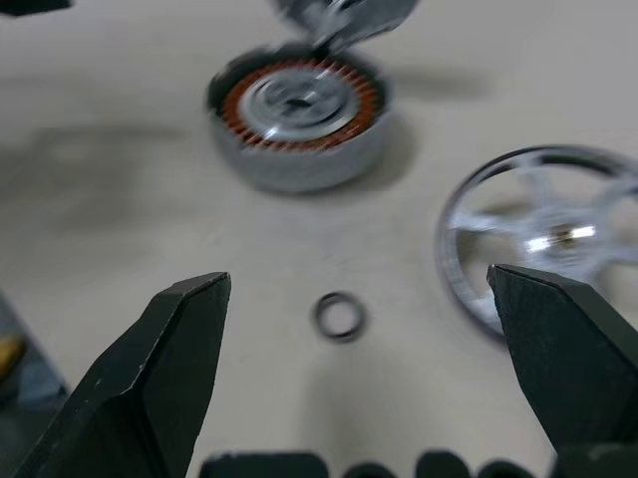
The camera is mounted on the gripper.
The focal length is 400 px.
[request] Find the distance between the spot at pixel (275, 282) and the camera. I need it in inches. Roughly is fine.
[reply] 6 in or so.
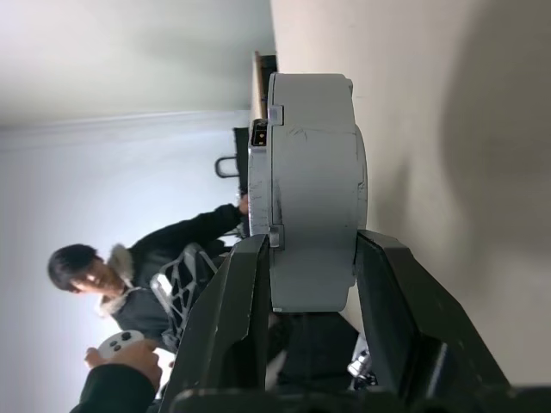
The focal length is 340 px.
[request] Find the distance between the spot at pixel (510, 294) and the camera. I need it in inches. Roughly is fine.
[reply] 5 in or so.
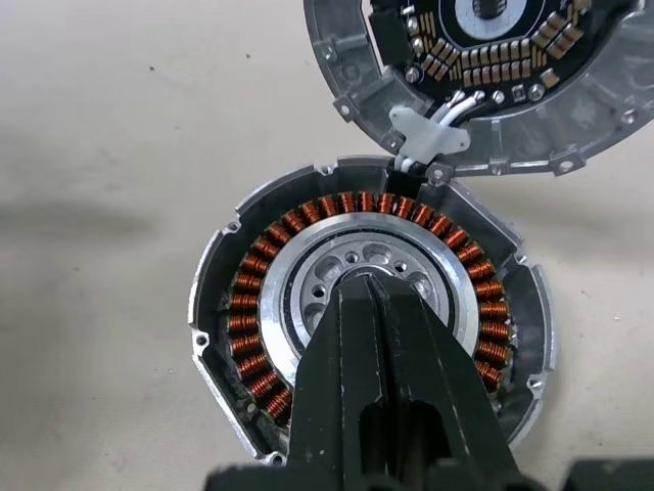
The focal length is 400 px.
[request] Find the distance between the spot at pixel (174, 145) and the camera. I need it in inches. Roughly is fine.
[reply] 6 in or so.
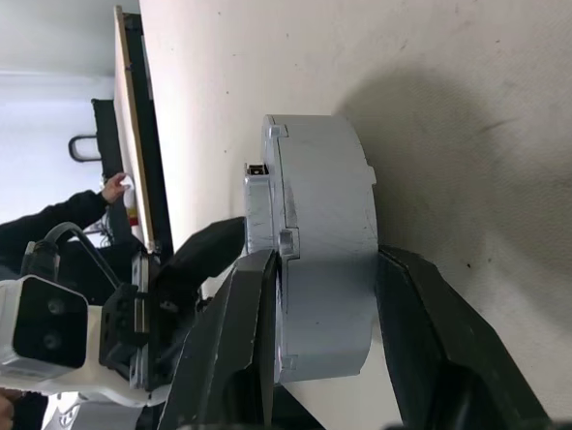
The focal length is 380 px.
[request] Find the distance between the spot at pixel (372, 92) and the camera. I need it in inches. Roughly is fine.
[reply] 5 in or so.
